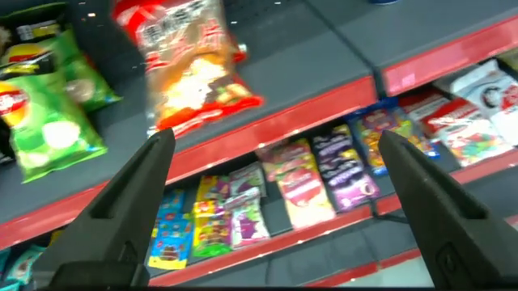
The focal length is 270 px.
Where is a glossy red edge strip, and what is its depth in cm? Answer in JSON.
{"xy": [479, 45], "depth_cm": 35.2}
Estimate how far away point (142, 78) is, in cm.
59.0
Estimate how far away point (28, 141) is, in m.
0.445
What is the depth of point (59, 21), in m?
0.485
